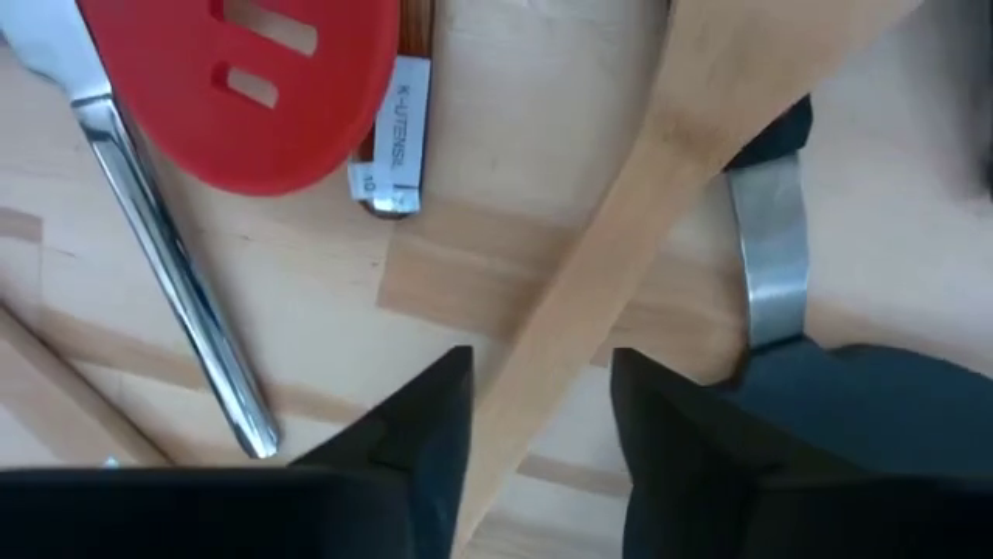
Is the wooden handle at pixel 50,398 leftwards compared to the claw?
Yep
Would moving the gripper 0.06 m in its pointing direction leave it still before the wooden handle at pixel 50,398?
Nope
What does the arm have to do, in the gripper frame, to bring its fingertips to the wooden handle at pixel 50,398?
Left 0.149 m, then down 0.033 m, then forward 0.037 m
